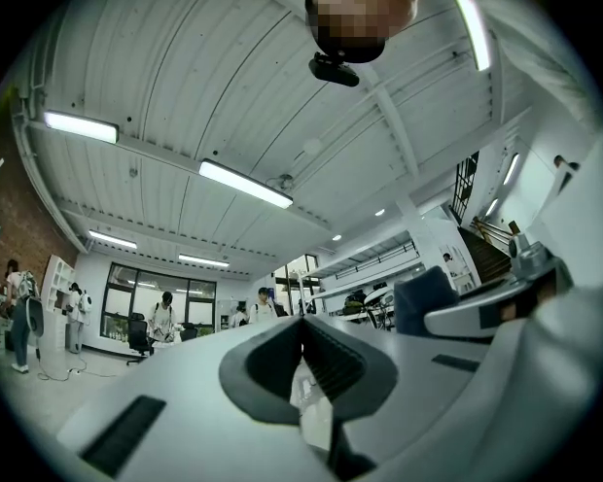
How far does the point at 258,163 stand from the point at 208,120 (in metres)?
0.778

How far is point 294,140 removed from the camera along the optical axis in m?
1.530

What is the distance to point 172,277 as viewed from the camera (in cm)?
352.2

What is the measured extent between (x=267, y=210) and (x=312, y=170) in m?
1.055

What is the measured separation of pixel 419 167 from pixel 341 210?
161.2 centimetres

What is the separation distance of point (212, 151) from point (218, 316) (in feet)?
14.508

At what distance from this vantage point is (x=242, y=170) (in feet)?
5.781

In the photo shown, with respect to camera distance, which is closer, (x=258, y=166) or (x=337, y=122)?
(x=337, y=122)

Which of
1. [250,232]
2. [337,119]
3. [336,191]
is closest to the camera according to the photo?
[337,119]

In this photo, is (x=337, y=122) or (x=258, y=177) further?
(x=258, y=177)

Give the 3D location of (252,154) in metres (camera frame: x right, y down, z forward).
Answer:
(-0.596, -1.068, 1.587)

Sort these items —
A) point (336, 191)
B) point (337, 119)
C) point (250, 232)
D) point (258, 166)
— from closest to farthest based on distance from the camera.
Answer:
1. point (337, 119)
2. point (258, 166)
3. point (336, 191)
4. point (250, 232)

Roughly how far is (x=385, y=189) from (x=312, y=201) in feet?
4.409

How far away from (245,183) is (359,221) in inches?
85.26

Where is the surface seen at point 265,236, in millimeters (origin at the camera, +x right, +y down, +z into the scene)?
(-833, -100, 3285)

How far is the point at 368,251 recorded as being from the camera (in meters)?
2.057

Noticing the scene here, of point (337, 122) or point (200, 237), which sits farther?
point (200, 237)

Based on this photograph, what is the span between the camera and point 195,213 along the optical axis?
2244 millimetres

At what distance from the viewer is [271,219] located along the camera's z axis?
9.068ft

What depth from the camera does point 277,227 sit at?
303.4 cm

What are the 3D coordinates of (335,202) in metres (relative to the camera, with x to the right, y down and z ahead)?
(0.616, -0.706, 2.610)

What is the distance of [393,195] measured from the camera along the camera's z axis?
2.250 metres

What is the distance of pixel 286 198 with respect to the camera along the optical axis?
1853mm
